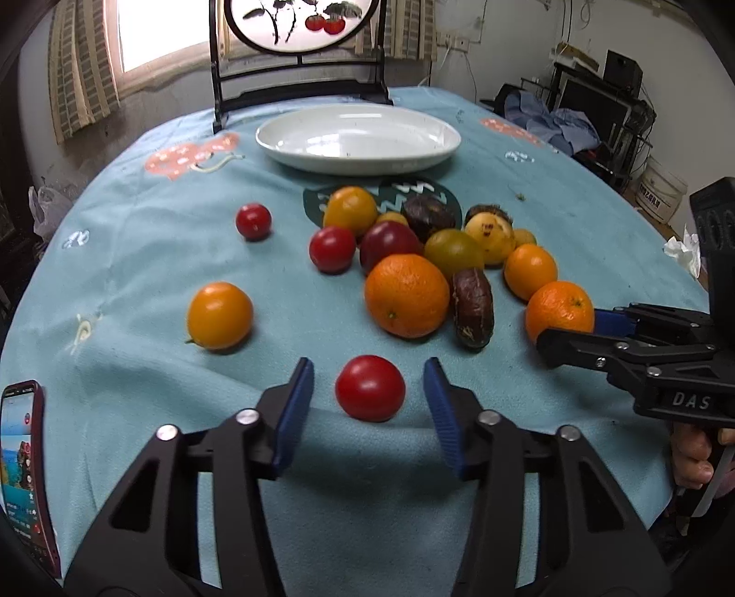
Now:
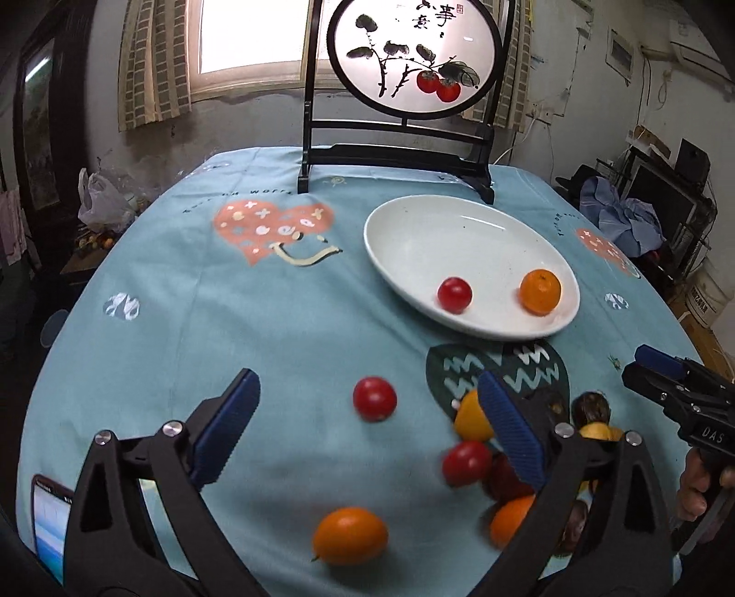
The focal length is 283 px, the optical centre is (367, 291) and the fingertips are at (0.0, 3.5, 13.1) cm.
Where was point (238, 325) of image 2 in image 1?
[160, 214]
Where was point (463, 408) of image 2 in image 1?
[329, 209]
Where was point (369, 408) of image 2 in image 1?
[246, 223]
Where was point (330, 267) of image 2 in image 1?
[232, 165]
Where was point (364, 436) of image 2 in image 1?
[245, 250]
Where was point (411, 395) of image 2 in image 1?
[289, 220]
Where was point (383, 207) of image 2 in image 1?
[277, 119]
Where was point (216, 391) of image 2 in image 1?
[140, 254]
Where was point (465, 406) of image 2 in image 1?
[330, 207]
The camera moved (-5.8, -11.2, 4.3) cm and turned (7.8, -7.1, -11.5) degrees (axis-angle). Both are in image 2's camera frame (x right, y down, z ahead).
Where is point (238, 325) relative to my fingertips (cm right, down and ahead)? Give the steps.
Match in image 1: (160, 214)
Lens distortion: too large to triangulate
Depth by eye: about 21.7 cm
Right of the camera: about -10.8 cm
Down from the camera: about 2.9 cm
From the fingertips = (right, down, depth) - fingertips = (-10.8, 2.9, 21.7) - (0.0, 3.5, 13.1) = (-10.8, -0.6, 8.6) cm
Between the fingers? no
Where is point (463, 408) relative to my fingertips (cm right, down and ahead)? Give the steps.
Match in image 1: (329, 209)
Lens distortion: too large to triangulate
Depth by eye: about 16.5 cm
Right of the camera: about 6.2 cm
Down from the camera: about 7.6 cm
From the fingertips = (right, down, depth) - fingertips = (6.2, 7.6, 16.5) - (0.0, 3.5, 13.1) = (6.2, 4.1, 3.4) cm
Between the fingers? no
